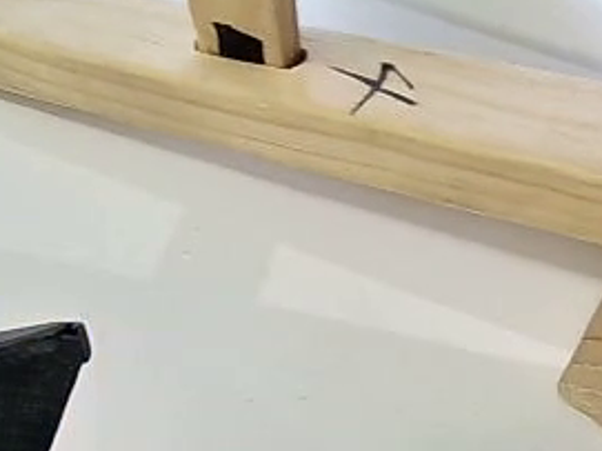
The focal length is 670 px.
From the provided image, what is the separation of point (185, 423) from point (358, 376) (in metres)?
0.036

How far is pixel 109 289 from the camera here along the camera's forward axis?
0.168 meters

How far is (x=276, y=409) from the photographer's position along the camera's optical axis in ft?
0.462

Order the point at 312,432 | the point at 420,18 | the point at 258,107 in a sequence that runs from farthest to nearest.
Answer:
the point at 420,18 > the point at 258,107 > the point at 312,432

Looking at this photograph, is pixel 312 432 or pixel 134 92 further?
pixel 134 92

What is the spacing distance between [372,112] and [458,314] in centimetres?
5.3

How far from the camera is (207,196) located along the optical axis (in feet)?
0.609

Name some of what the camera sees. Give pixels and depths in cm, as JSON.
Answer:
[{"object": "pencilled cross", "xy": [378, 87], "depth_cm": 17.1}]

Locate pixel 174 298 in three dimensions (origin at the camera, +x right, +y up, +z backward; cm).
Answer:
(-2.9, -1.7, -16.4)

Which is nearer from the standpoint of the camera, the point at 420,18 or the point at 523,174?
the point at 523,174

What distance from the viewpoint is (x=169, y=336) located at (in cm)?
15.7

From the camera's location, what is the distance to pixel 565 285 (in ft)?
0.508

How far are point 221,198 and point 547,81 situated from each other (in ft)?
0.293

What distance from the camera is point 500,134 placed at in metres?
0.154

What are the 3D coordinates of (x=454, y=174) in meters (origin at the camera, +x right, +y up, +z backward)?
(0.036, 0.012, -0.158)

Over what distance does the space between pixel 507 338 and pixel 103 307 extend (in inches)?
3.64

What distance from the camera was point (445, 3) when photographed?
256 mm

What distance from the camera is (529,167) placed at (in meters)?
0.148
